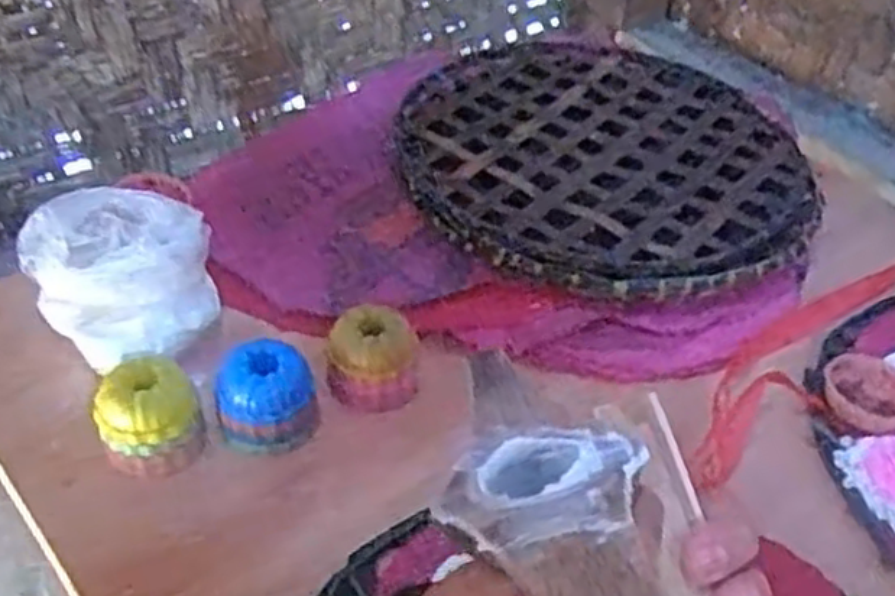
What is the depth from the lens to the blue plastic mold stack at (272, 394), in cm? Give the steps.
Edges: (267, 337), (267, 452)
Physical span across the line of sight ≈ 7.3 cm
Span in the image = 452 - 337 = 115 px
Focal length ≈ 960 px
Depth = focal length · physical span / span in the image = 960 · 7.3 / 115 = 60.9 cm
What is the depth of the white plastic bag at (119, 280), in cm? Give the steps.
Edges: (16, 257), (208, 257)
Physical span across the line of sight ≈ 13.1 cm
Span in the image = 208 - 16 = 192 px
Depth = focal length · physical span / span in the image = 960 · 13.1 / 192 = 65.5 cm
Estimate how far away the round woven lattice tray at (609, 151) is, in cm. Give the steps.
Edges: (397, 112), (820, 225)
Physical span across the line of sight ≈ 37.4 cm
Span in the image = √((820 - 397)² + (225 - 112)²) = 438 px
Depth = focal length · physical span / span in the image = 960 · 37.4 / 438 = 82.0 cm
